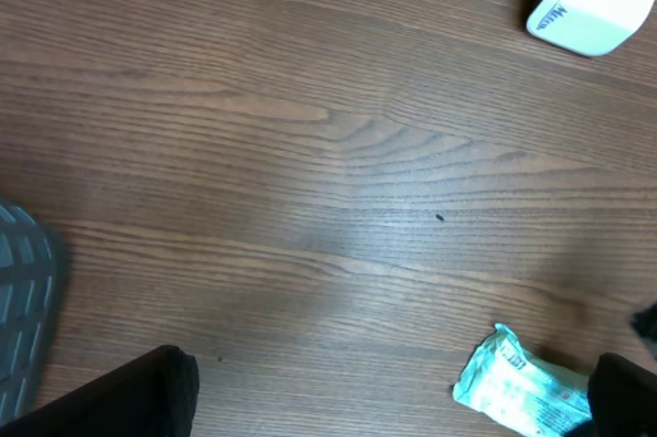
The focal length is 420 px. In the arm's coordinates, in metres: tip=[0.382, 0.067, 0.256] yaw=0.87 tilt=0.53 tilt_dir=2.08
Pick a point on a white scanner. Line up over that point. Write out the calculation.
White scanner: at (586, 23)
Going straight down, the gripper lands at: (326, 275)
Gap right in the picture: about 0.215 m
Gap up in the picture: about 0.221 m
Picture right, in the arm's axes = (cos(yaw), sin(yaw)) = (cos(0.87), sin(0.87)) = (0.645, 0.764)
Picture up, in the arm's axes = (-sin(yaw), cos(yaw)) = (-0.764, 0.645)
Move = gap right * picture right + gap up * picture up = 0.215 * (0.645, 0.764) + 0.221 * (-0.764, 0.645) = (-0.030, 0.307) m
Goal = tip + move = (0.382, 0.067) + (-0.030, 0.307) = (0.352, 0.374) m
Length of the move = sqrt((-0.030)^2 + 0.307^2) = 0.308 m
Lined up to begin with (within 0.02 m)? 0.308 >= 0.02, so no
